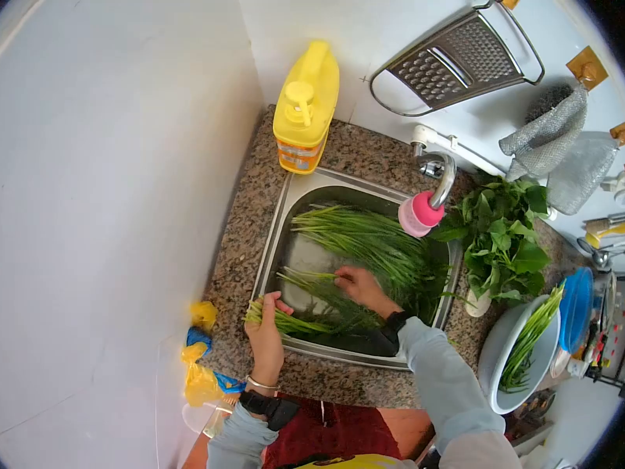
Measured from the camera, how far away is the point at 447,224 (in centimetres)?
46.6

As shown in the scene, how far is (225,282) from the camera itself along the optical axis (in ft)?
1.366

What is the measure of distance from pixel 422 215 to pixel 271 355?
0.285 metres

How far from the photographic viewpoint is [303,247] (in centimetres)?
57.5

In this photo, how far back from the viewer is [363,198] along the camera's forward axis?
1.874ft

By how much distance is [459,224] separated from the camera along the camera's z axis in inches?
18.08

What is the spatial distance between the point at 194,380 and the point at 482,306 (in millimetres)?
671

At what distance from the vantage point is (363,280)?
472 mm

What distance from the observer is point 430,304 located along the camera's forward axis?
49.9cm

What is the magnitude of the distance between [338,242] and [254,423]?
1.408 feet

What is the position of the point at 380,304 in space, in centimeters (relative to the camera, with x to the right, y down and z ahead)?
(12.8, 13.0, 42.5)

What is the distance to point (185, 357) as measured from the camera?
0.364 m

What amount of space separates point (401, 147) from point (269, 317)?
1.370 ft

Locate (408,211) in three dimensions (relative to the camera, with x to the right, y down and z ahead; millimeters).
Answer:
(116, -28, 274)

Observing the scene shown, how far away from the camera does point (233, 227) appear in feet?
1.393

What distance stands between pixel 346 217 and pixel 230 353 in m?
0.396

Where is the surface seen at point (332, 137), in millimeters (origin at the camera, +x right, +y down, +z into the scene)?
(43, -193, 454)
